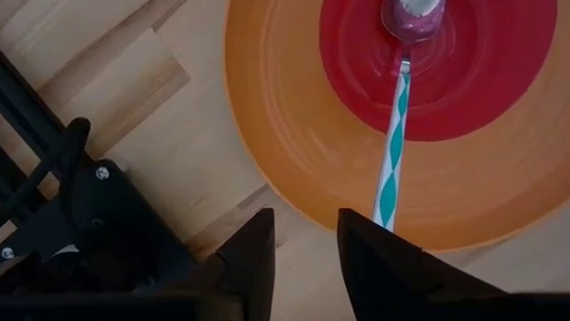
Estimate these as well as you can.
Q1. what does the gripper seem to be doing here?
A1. it seems to be reaching for the patterned handle of a spoon, maybe to pick it up.

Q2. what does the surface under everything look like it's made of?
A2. it looks like it's made of light-coloured wood.

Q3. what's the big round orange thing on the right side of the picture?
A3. an orange plate or shallow dish

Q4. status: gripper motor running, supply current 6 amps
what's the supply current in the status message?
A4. the supply current is 6 amps.

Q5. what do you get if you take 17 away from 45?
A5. 28

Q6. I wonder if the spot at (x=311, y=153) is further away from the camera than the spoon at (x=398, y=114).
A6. Yes.

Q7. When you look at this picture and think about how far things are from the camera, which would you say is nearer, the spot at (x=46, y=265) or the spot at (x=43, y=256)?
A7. The spot at (x=46, y=265).

